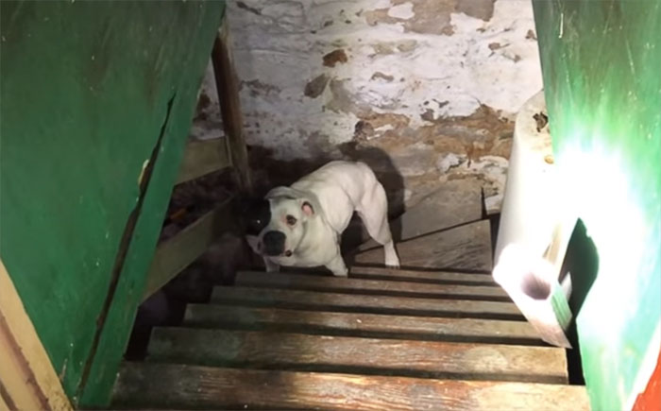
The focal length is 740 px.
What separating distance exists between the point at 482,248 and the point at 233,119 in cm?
123

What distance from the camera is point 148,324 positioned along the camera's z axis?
2834 mm

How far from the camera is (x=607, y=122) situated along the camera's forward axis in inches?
57.8

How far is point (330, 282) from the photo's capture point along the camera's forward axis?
9.07ft

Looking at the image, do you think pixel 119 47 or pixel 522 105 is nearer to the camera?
pixel 119 47

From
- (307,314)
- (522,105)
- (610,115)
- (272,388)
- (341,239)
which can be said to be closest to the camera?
(610,115)

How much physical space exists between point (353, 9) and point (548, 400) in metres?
1.49

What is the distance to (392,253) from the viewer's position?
321 centimetres

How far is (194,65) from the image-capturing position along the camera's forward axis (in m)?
2.21

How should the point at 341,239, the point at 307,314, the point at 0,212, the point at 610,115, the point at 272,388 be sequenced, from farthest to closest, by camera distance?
1. the point at 341,239
2. the point at 307,314
3. the point at 272,388
4. the point at 610,115
5. the point at 0,212

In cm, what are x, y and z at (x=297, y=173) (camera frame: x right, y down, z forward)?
(-14, -14, 327)

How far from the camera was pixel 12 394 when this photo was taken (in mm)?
1248

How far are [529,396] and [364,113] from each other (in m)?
1.52

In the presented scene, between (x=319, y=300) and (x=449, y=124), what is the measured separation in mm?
965

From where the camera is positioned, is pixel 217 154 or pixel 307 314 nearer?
pixel 307 314

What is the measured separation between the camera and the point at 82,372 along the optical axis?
153cm

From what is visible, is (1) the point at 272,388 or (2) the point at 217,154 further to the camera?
(2) the point at 217,154

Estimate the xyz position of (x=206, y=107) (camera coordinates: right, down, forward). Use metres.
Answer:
(-0.49, -0.39, 2.96)

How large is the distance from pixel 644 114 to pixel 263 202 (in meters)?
1.52

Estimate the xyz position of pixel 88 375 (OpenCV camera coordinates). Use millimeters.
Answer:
(-509, 357, 1565)

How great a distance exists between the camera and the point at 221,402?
1.77 m

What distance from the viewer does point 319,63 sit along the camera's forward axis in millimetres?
2783

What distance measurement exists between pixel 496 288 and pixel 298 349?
1163mm
